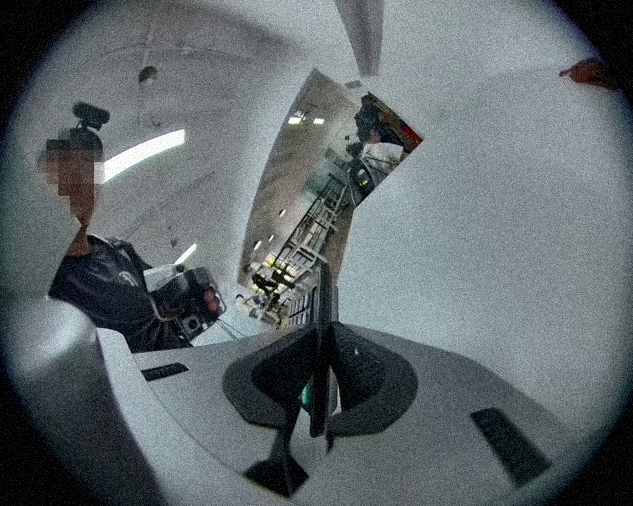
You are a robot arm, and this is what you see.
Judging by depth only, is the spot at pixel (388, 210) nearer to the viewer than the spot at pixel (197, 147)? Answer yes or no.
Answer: yes
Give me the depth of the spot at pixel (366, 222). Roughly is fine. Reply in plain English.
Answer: Estimated at 2ft.
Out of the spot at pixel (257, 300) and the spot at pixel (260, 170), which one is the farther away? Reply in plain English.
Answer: That's the spot at pixel (257, 300).
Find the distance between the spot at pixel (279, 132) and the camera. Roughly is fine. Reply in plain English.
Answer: I'd estimate 6ft.
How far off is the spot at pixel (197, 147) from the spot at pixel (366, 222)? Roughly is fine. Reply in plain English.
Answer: About 9ft apart.
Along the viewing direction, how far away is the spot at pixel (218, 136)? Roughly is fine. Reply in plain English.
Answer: Around 6ft.
